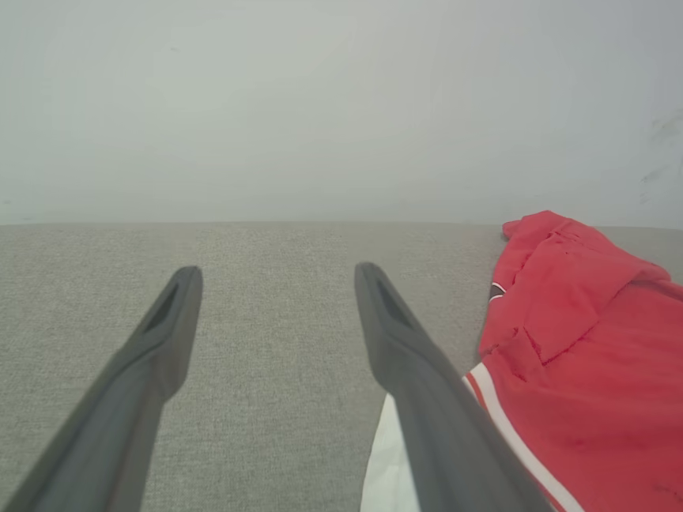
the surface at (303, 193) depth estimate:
25.0 in
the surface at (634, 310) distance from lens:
13.2 in
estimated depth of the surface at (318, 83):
21.7 in
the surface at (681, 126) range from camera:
28.9 in
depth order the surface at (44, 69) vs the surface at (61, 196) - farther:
The surface at (61, 196)
